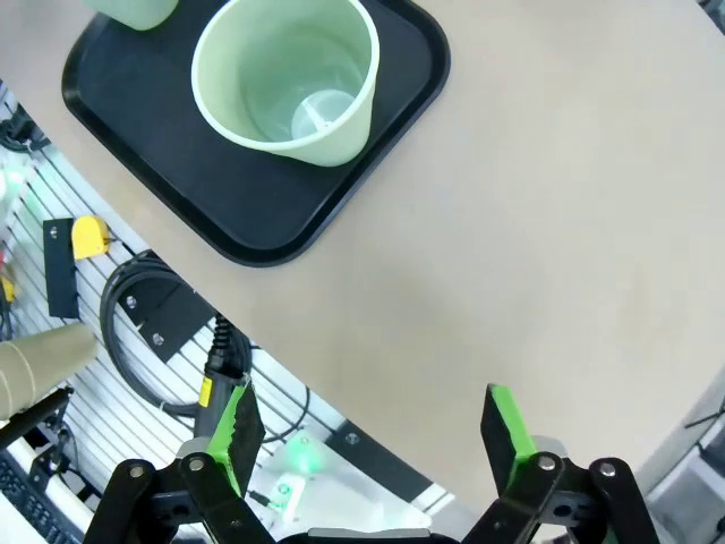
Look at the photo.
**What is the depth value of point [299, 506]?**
46.0 centimeters

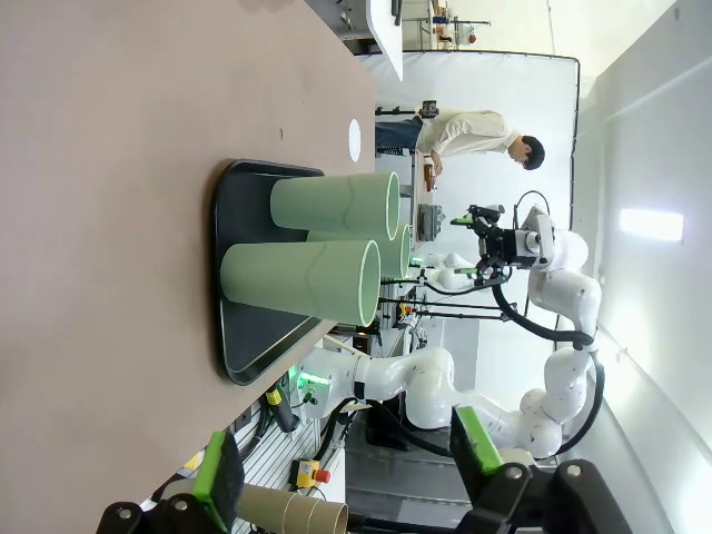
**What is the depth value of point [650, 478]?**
228.0 centimeters

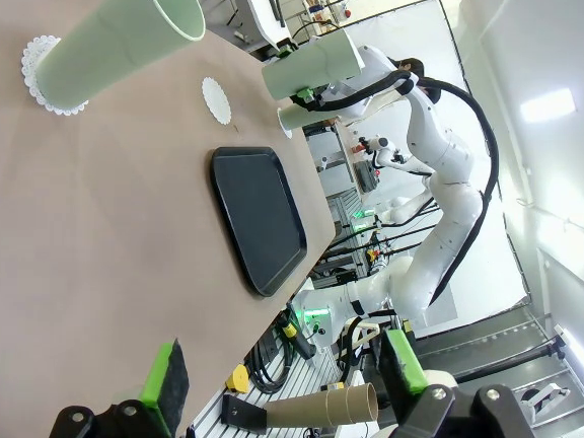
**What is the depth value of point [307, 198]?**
114.0 centimeters

